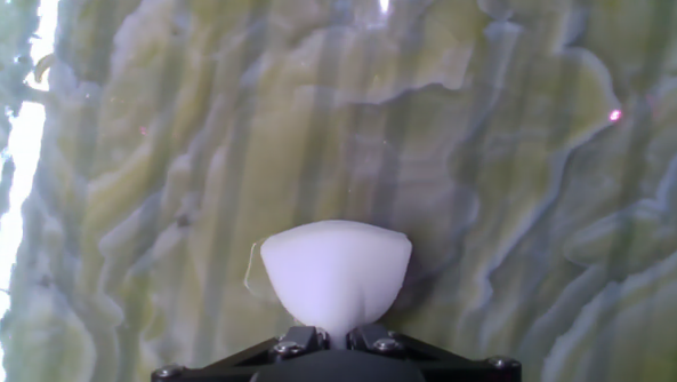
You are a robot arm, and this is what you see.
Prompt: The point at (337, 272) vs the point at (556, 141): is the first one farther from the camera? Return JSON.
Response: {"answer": false}

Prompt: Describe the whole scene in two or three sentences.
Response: A shiny surface with wavy green and grey marbling fills most of the view, with a bright strip of light along the left edge. At the bottom, dark gripper parts with visible screws meet a pale, smooth piece that narrows towards them. A small pink spot of light shows on the right side.

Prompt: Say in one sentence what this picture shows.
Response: A black gripper holds a smooth white piece with a wide, curved top over a glossy, marbled green and grey surface.

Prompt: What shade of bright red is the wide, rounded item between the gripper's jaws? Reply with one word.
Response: White

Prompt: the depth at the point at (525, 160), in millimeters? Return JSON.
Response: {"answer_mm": 259}

